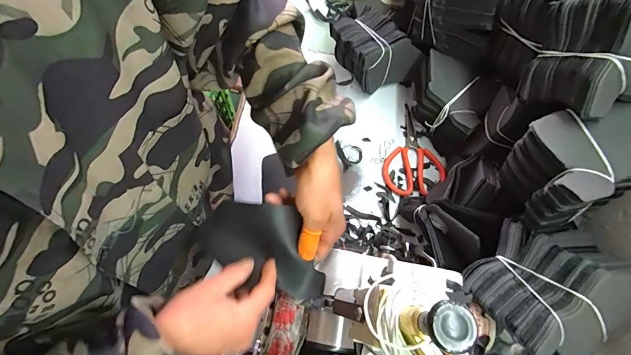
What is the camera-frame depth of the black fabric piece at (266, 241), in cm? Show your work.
Edges: (200, 225), (323, 295)
Actual span across the view: about 15.5 cm
Span in the image = sqrt((323 - 200)^2 + (295 - 225)^2) = 142 px
Focal length: about 320 px
Distance = focal length * actual span / span in the image = 320 * 15.5 / 142 = 34.9 cm
